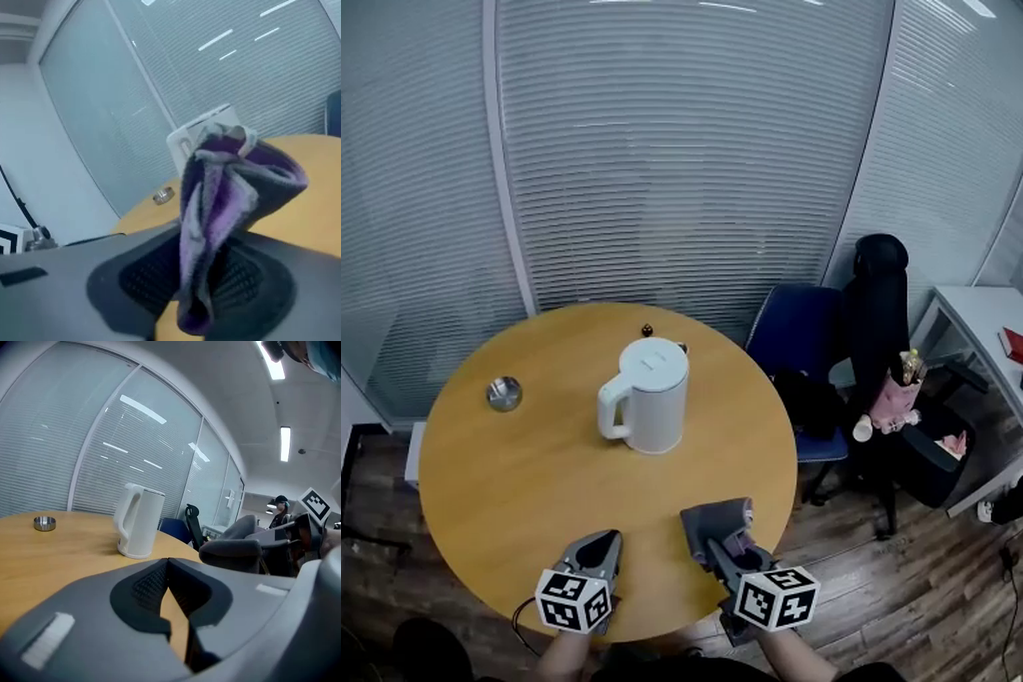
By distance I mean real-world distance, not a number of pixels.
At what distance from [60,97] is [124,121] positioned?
83.2 centimetres

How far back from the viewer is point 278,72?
24.54 inches

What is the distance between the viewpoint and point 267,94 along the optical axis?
0.701 m

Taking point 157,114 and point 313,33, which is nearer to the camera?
point 313,33

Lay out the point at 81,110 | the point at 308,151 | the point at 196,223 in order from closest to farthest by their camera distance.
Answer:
1. the point at 196,223
2. the point at 308,151
3. the point at 81,110

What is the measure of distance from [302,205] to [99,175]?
5.266ft

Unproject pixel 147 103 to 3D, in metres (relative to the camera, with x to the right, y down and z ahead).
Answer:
(-0.164, -0.442, 1.027)

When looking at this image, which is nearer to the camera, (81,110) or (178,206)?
(178,206)

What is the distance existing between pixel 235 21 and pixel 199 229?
3.300ft

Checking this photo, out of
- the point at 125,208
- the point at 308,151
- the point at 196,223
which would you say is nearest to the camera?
the point at 196,223

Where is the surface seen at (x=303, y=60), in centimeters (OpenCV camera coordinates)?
(66.7, -54.2, 53.6)

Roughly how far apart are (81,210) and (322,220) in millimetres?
1805

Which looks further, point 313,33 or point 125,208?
point 125,208

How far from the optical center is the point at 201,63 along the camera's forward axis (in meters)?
0.775

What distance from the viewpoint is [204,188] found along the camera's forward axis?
0.070m

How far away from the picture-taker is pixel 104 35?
3.046 feet

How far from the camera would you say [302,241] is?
23.3 cm

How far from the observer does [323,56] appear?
1.560 feet

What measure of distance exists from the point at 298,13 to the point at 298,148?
0.731 metres

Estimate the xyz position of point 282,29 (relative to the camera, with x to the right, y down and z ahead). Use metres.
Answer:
(0.547, -0.702, 0.509)

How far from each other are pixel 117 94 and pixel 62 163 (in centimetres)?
93.5

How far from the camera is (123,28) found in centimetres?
85.3

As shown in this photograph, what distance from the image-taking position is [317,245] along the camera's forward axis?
0.206 m
